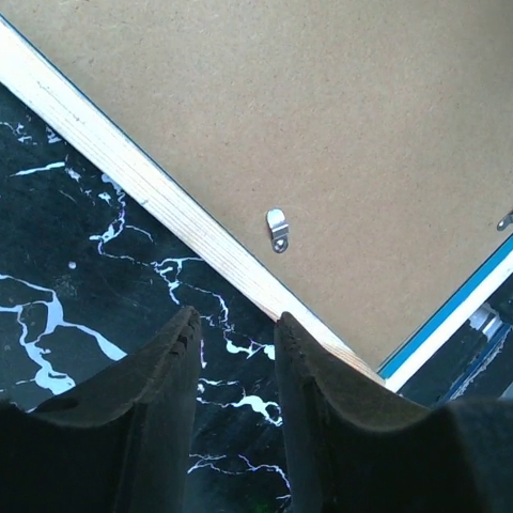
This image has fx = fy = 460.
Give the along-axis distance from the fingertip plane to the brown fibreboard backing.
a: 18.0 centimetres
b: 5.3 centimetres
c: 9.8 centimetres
c
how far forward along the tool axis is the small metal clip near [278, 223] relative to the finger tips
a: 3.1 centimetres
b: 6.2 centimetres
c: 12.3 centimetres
b
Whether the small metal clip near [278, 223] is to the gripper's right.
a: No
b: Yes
b
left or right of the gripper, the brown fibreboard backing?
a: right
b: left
a
